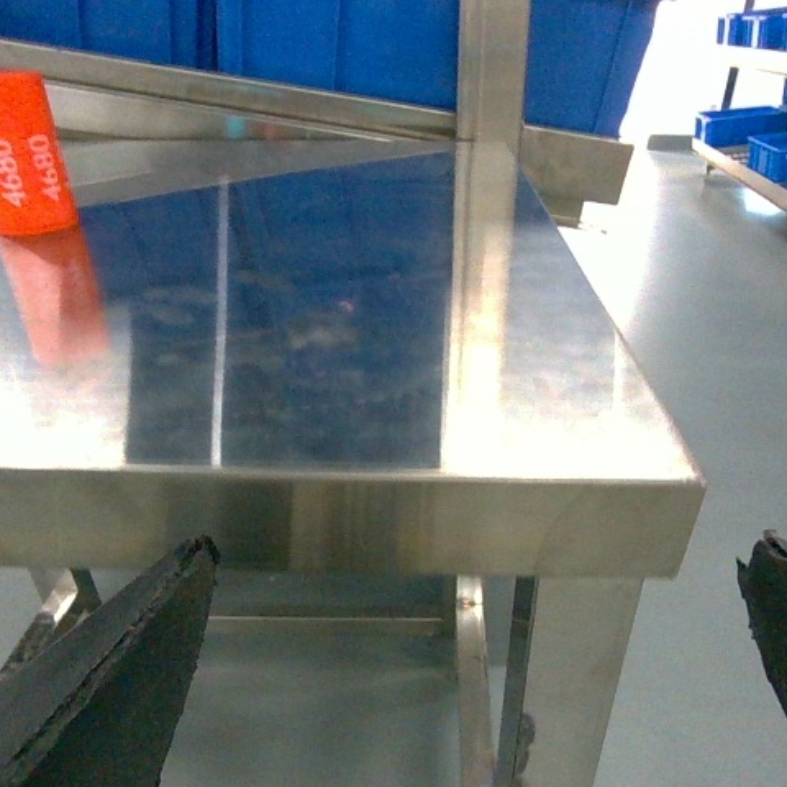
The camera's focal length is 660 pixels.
the orange capacitor at (2, 113) lateral side - Left.
gripper-frame vertical shift to the orange capacitor at (2, 113) - 3.1 centimeters up.
tool tip to the orange capacitor at (2, 113) along axis - 29.8 centimeters.
